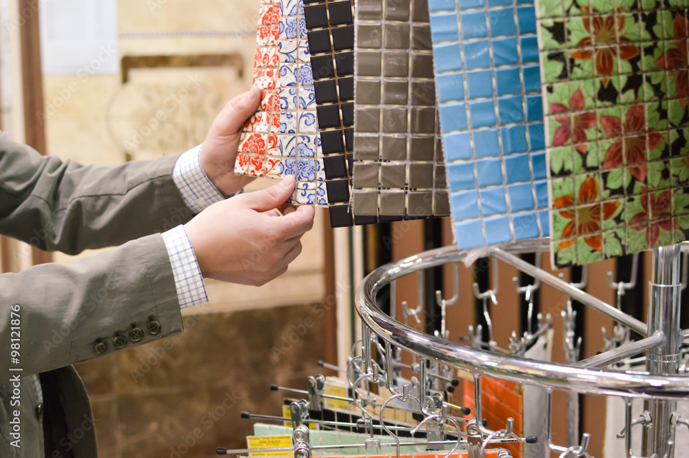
Please work out how wide the metal rod seen at (572, 292) is. Measure in cm.
1

